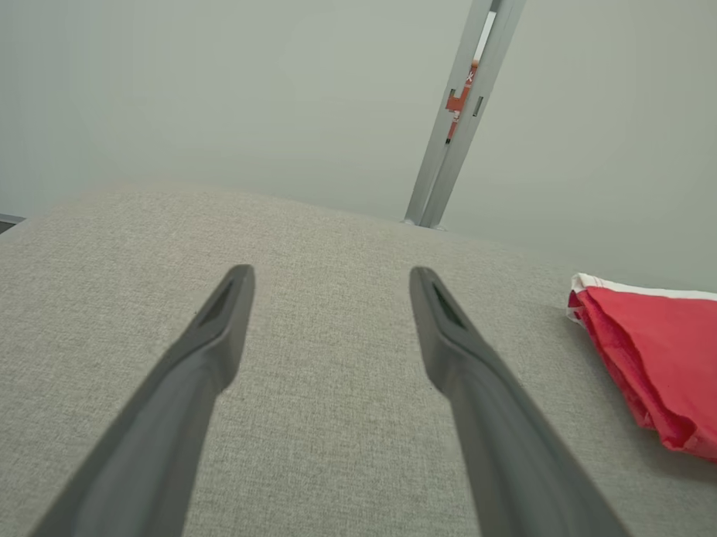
What distance is there between the spot at pixel column 42, row 214 and the spot at pixel column 571, row 119?
Options: 82.0 cm | 48.1 cm
82.0 cm
What's the distance from my viewpoint to the spot at pixel column 516, row 231?
Options: 82.4 cm | 8.5 cm | 18.1 cm | 38.6 cm
82.4 cm
Ranking the spot at pixel column 685, row 117 and the spot at pixel column 404, row 429 by distance from the camera, which comes out farther?
Options: the spot at pixel column 685, row 117 | the spot at pixel column 404, row 429
the spot at pixel column 685, row 117
Seen from the camera, which is farther off, the spot at pixel column 42, row 214 or the spot at pixel column 542, row 107?
Options: the spot at pixel column 542, row 107 | the spot at pixel column 42, row 214
the spot at pixel column 542, row 107
Camera distance of the spot at pixel column 716, row 203?
Options: 37.2 cm | 17.3 cm | 8.1 cm | 79.8 cm
79.8 cm
Any idea how far the spot at pixel column 542, row 107 is from the spot at pixel column 685, row 117?
Options: 26.3 cm | 56.1 cm
26.3 cm
How far is the spot at pixel column 571, row 119 from me, looking through this camera?
Options: 70.1 cm | 163.6 cm | 250.0 cm | 107.1 cm
70.1 cm
